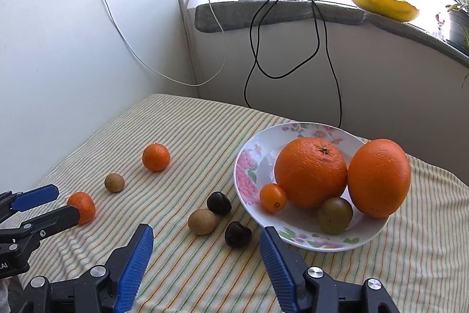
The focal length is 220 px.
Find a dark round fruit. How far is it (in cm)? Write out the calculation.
Location: (237, 234)
Edge pixels: (230, 247), (243, 225)
Span in the image = √((243 - 230)² + (247 - 225)²) = 26 px
Physical span ≈ 2.3 cm
Distance from the camera = focal length × physical span / span in the image = 220 × 2.3 / 26 = 19.5 cm
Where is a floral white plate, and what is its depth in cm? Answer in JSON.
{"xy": [251, 167], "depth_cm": 22.5}
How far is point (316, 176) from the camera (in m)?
0.163
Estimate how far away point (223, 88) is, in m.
0.571
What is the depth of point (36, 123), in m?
0.299
